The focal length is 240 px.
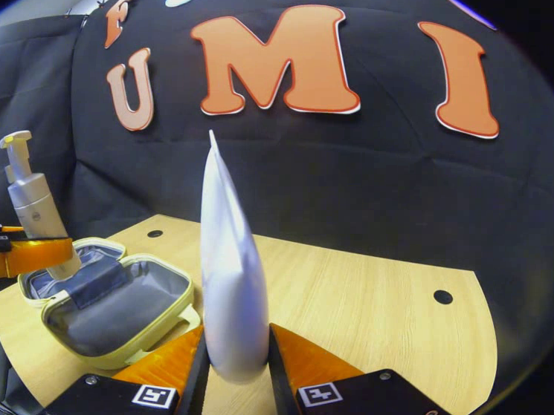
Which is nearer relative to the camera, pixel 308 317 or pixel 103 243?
pixel 308 317

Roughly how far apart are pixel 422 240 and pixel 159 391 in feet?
1.944

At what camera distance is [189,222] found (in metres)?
0.778

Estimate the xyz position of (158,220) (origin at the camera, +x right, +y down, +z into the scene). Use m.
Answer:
(-0.432, 0.049, 0.797)

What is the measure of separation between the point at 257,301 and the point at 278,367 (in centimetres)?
4.1

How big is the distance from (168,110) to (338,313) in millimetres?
678

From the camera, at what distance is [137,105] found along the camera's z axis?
572 mm

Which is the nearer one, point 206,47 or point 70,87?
point 206,47

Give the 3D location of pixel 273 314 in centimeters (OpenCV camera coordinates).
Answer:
(0.0, 21.9, 39.7)

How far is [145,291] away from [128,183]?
540 millimetres

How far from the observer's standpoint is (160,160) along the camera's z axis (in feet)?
2.138

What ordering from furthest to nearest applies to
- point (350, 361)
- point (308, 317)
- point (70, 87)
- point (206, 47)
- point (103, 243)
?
1. point (70, 87)
2. point (103, 243)
3. point (206, 47)
4. point (308, 317)
5. point (350, 361)

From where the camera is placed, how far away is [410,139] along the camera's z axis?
0.401 meters

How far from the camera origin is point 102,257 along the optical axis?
48.5 cm

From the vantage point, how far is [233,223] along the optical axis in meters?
0.090

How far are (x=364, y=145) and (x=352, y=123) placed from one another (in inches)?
2.14

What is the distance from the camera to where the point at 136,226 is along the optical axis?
29.41 inches

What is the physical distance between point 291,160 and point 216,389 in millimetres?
506

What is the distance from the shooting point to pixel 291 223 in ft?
2.021

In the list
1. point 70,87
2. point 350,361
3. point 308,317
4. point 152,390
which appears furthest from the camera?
point 70,87

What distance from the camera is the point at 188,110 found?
532 mm

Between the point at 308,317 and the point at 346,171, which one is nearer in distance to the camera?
the point at 308,317

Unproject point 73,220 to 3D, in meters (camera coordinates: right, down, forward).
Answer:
(-0.939, 0.049, 0.818)
